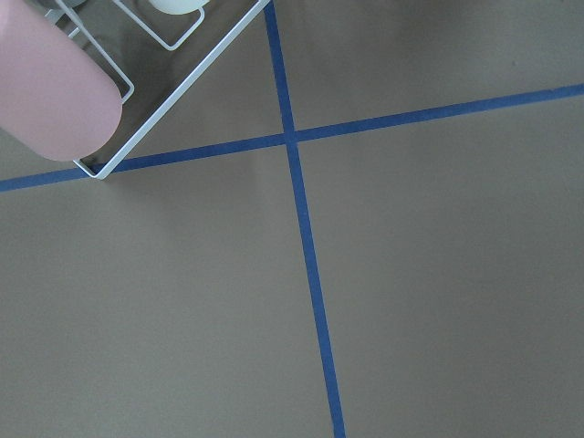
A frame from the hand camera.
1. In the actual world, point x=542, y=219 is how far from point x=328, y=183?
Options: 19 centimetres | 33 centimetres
19 centimetres
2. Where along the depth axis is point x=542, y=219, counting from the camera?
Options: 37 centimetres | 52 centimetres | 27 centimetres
37 centimetres
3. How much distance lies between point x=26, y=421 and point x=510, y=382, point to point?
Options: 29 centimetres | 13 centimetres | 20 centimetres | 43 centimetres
43 centimetres
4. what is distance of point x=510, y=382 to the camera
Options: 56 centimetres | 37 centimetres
37 centimetres
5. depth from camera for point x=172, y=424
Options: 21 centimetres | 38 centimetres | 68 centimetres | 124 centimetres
38 centimetres
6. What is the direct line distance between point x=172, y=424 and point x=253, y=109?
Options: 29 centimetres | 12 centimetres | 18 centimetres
29 centimetres
